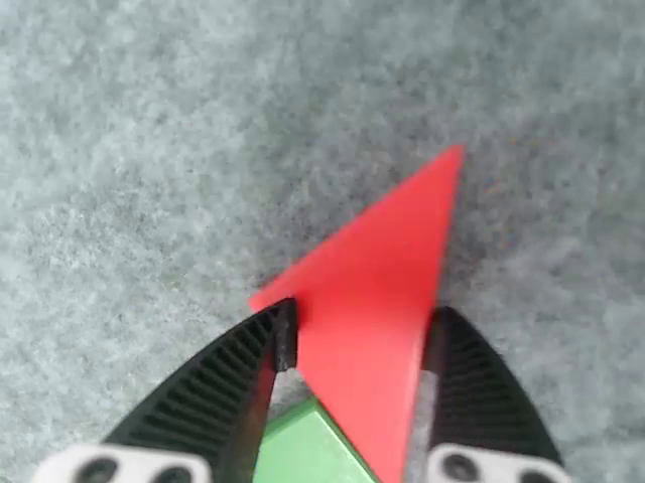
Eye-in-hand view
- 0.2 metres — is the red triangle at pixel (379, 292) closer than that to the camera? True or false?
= true
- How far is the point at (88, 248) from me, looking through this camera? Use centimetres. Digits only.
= 13.5
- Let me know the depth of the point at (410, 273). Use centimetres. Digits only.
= 11.0
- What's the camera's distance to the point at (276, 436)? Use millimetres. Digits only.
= 127
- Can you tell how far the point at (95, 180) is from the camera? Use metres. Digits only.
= 0.129
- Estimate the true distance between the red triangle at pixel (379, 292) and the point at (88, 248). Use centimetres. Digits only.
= 8.8
